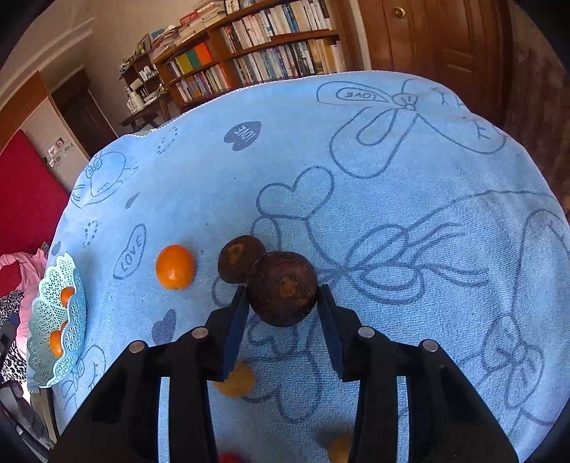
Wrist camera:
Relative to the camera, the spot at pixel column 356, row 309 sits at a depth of 13.2 cm.
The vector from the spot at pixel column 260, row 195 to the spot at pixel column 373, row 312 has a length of 14.8 cm.
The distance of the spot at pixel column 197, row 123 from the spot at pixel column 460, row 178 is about 43.9 cm.
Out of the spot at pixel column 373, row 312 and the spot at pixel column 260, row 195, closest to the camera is the spot at pixel column 373, row 312.
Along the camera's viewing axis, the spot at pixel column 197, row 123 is 37.3 cm out.
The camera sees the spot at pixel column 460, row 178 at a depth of 15.7 cm.
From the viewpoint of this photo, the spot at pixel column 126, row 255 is 23.3 cm away.
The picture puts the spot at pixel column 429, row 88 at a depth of 24.4 cm.
